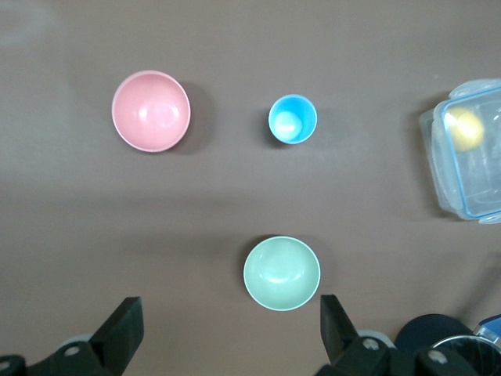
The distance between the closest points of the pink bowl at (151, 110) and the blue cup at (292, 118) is 5 inches.
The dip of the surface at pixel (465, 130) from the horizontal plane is 4 deg.
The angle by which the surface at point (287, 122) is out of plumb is 85 deg.
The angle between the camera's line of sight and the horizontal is 85 deg.
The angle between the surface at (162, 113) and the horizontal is 2 deg.
